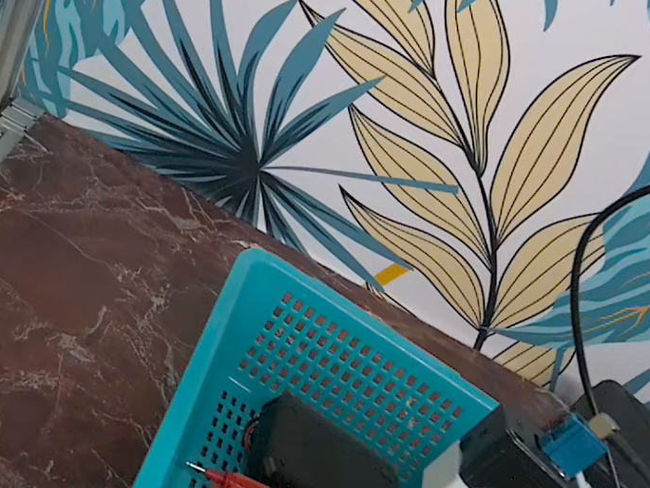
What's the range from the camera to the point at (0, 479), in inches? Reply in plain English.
The point at (0, 479) has a depth from the camera of 14.6 inches.
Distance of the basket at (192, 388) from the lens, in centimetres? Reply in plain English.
The basket at (192, 388) lies at roughly 37.7 centimetres from the camera.
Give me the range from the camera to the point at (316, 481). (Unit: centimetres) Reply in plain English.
Relative to the camera, the point at (316, 481) sits at a depth of 47.4 centimetres.
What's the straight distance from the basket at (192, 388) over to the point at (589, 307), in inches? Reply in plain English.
The distance separating the basket at (192, 388) and the point at (589, 307) is roughly 24.5 inches.
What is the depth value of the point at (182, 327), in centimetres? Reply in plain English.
From the viewpoint of this photo, the point at (182, 327) is 56.9 centimetres away.
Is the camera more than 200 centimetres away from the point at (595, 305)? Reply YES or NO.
NO
